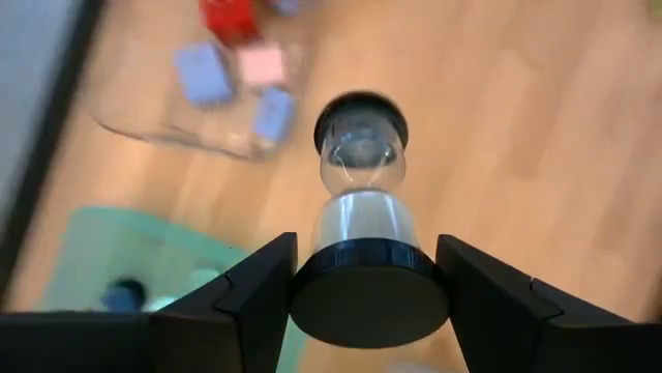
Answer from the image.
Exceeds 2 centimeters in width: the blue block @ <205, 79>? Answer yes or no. Yes.
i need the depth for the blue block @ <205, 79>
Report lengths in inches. 13 inches.
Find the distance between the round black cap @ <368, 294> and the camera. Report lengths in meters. 0.09 meters.
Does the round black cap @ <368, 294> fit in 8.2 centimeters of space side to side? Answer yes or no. Yes.
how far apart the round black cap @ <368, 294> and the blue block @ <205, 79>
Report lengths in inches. 13 inches.
